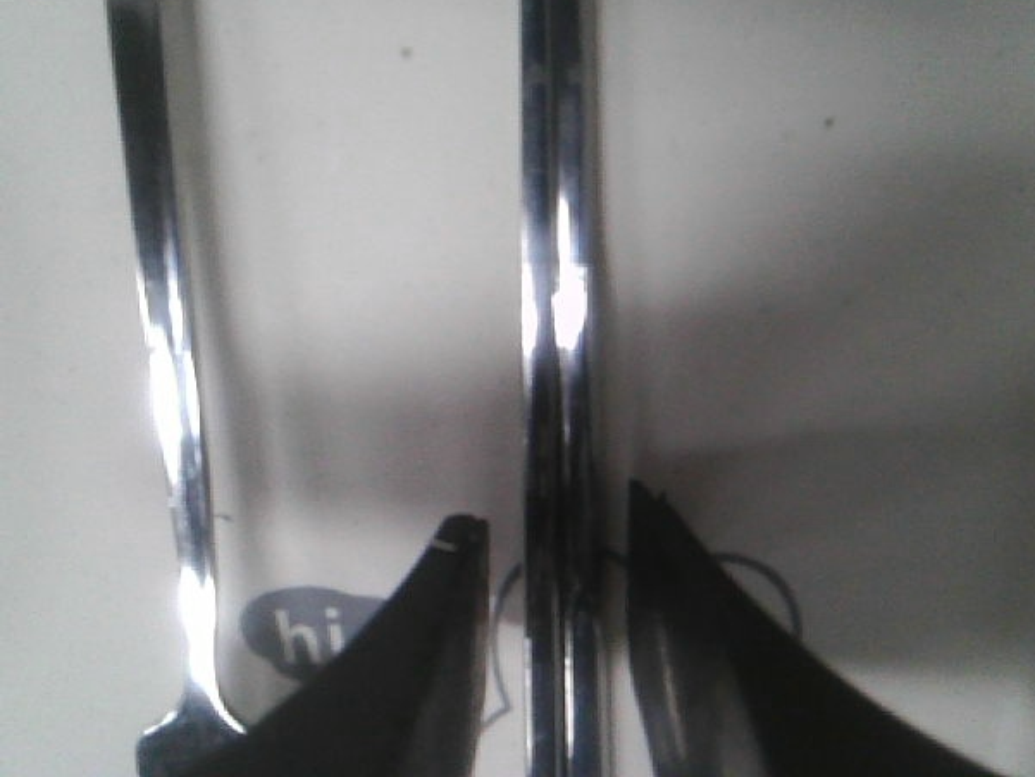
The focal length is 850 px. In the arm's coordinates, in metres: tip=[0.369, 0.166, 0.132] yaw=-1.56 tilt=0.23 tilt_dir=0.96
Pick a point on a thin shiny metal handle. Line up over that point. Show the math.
Thin shiny metal handle: at (131, 80)
Spot straight below the gripper: (581, 537)
Gap right in the image ~ -0.060 m
Gap up in the image ~ 0.069 m
Image right, in the arm's axes = (cos(yaw), sin(yaw)) = (cos(-1.56), sin(-1.56)) = (0.011, -1.000)
Image up, in the arm's axes = (-sin(yaw), cos(yaw)) = (1.000, 0.011)
Move = gap right * image right + gap up * image up = -0.060 * (0.011, -1.000) + 0.069 * (1.000, 0.011) = (0.068, 0.061) m
Goal = tip + move = (0.369, 0.166) + (0.068, 0.061) = (0.437, 0.227) m
Length of the move = sqrt(0.068**2 + 0.061**2) = 0.091 m
Lined up before the move (within 0.02 m)? 0.091 >= 0.02, so no
